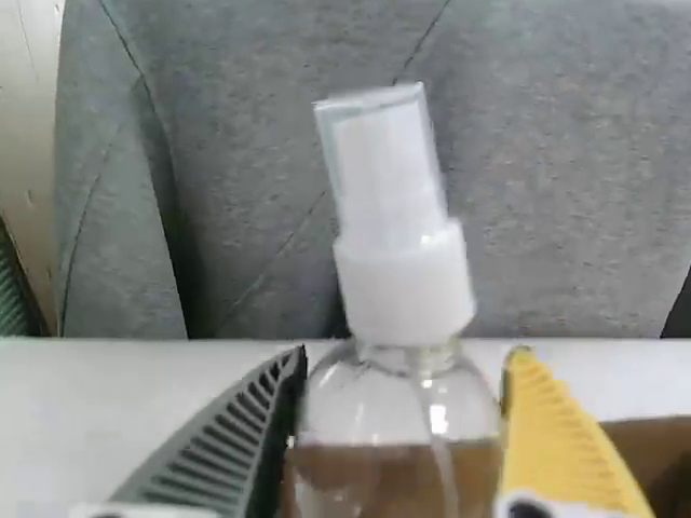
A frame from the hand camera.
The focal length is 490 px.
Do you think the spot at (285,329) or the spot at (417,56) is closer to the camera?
spot at (417,56)
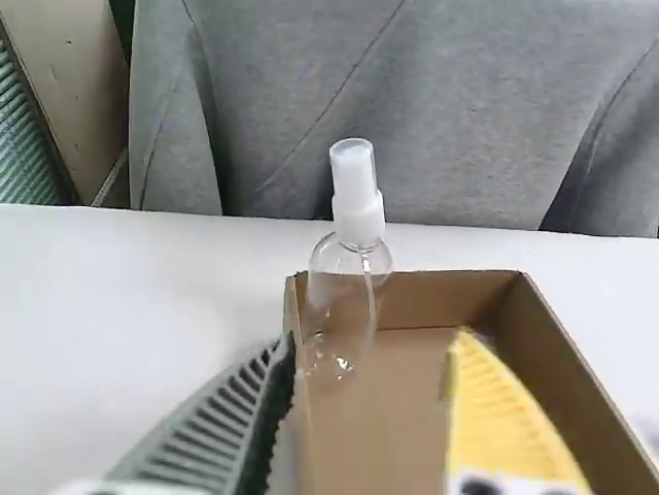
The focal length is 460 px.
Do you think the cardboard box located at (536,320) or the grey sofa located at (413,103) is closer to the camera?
cardboard box
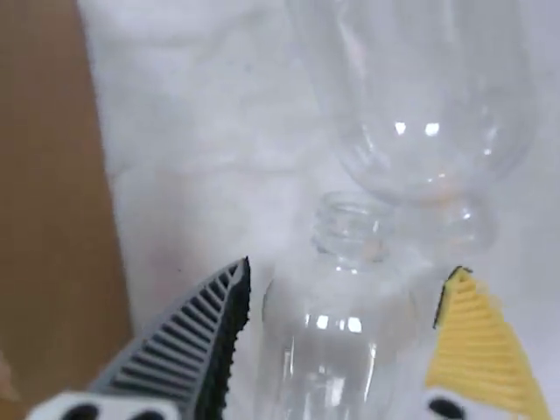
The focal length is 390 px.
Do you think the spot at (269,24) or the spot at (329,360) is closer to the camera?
spot at (269,24)
